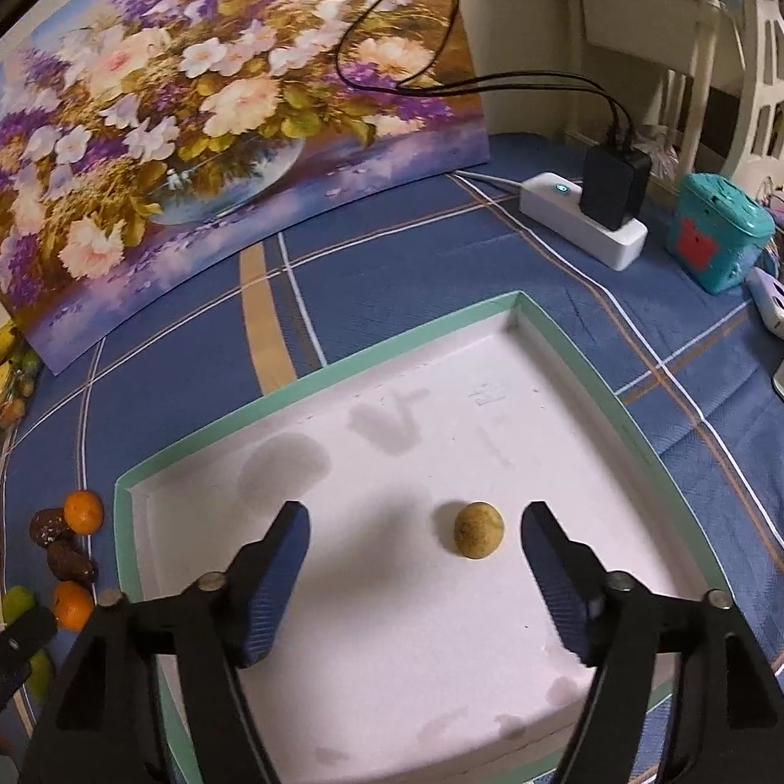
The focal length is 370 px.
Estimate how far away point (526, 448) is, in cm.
19.2
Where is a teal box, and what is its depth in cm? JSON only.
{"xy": [717, 257], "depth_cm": 20.6}
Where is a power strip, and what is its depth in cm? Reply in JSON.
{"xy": [547, 197], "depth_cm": 26.5}
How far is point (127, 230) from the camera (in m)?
0.25
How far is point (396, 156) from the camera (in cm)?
31.4
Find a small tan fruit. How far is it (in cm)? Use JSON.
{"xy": [480, 526], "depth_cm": 15.6}
